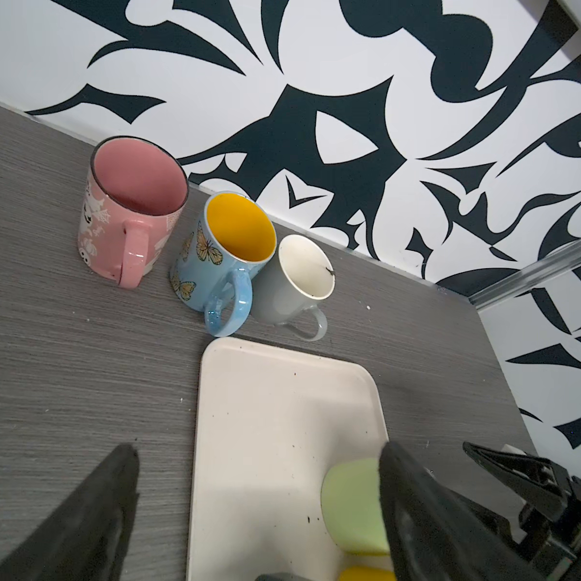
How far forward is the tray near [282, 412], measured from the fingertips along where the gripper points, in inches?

roughly 8.4 in

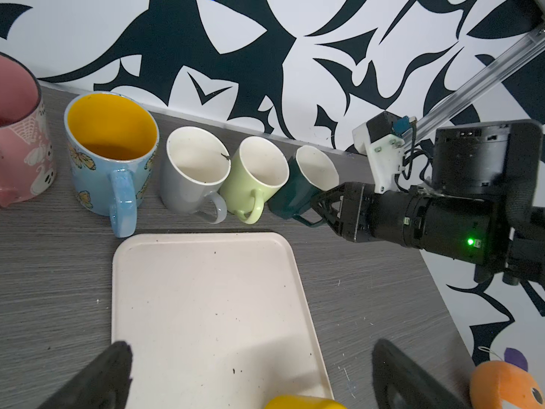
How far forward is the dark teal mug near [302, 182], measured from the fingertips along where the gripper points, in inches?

roughly 11.6 in

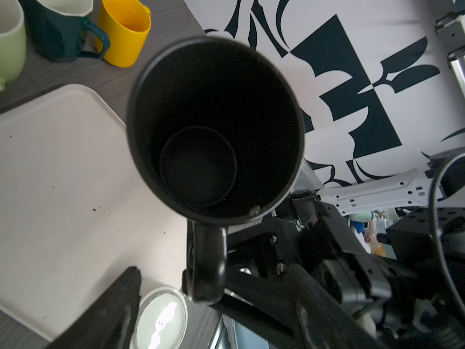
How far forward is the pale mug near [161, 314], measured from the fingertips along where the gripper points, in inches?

roughly 3.3 in

